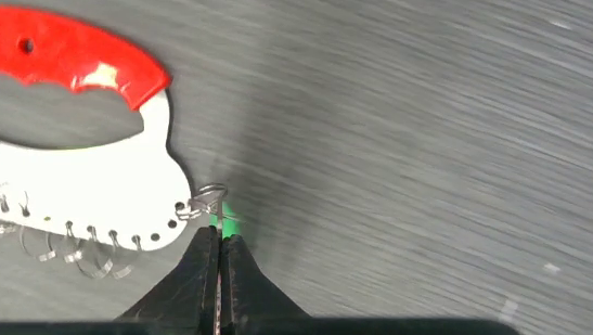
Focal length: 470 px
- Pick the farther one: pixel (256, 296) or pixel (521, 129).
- Pixel (521, 129)
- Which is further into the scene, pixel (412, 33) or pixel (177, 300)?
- Pixel (412, 33)
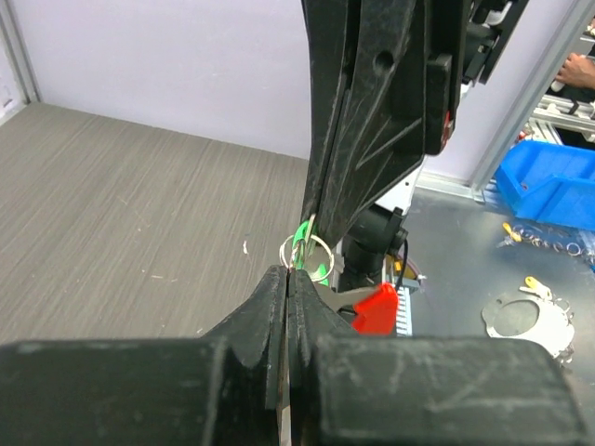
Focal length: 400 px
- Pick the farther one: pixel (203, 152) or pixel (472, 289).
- Pixel (203, 152)
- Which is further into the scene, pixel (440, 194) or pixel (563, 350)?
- Pixel (440, 194)
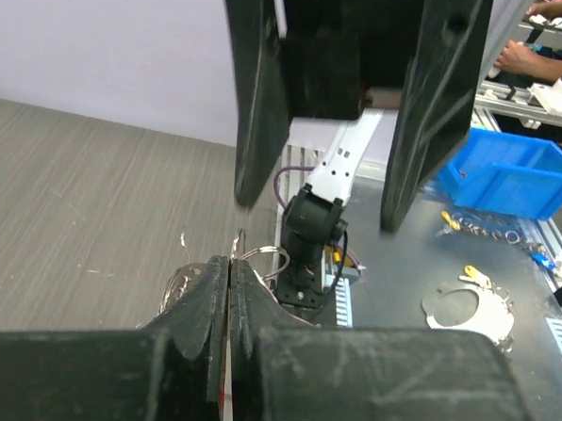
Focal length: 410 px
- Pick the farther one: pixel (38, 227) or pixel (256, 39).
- Pixel (38, 227)
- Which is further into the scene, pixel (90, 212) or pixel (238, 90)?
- Pixel (90, 212)
